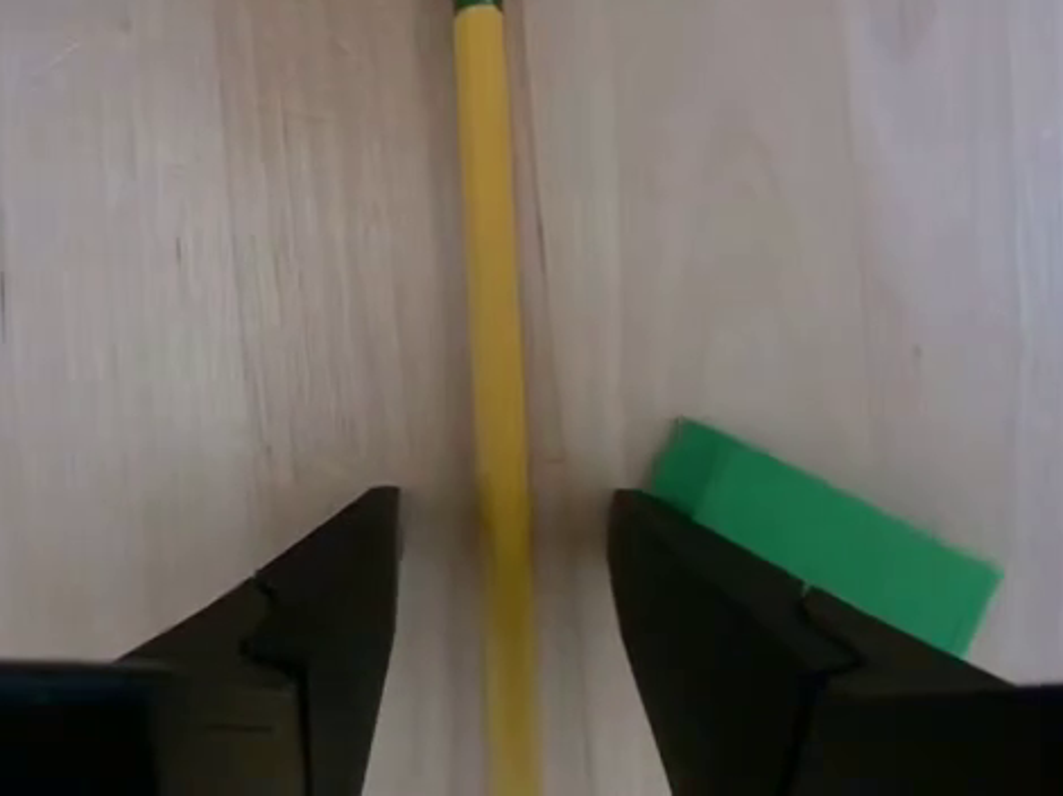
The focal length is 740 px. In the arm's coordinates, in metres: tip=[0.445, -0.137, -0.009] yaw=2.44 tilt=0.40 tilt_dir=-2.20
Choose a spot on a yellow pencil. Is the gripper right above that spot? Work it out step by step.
Yellow pencil: pixel (485, 322)
Where the gripper would land: (499, 524)
Error right in the picture ~ -0.003 m
Error up in the picture ~ 0.029 m
Picture right, in the arm's axes = (cos(yaw), sin(yaw)) = (cos(2.44), sin(2.44)) = (-0.764, 0.645)
Picture up, in the arm's axes = (-sin(yaw), cos(yaw)) = (-0.645, -0.764)
Move = error right * picture right + error up * picture up = -0.003 * (-0.764, 0.645) + 0.029 * (-0.645, -0.764) = (-0.016, -0.024) m
Target = tip + move = (0.445, -0.137) + (-0.016, -0.024) = (0.429, -0.161) m
Distance to move = sqrt((-0.016)**2 + (-0.024)**2) = 0.029 m
Lined up (within 0.02 m)? 0.029 >= 0.02, so no
